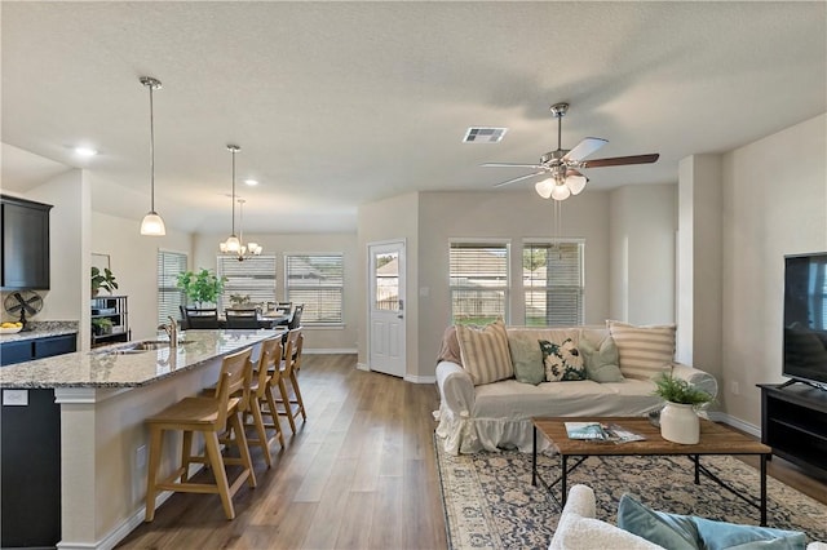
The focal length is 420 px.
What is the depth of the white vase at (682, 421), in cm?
240.2
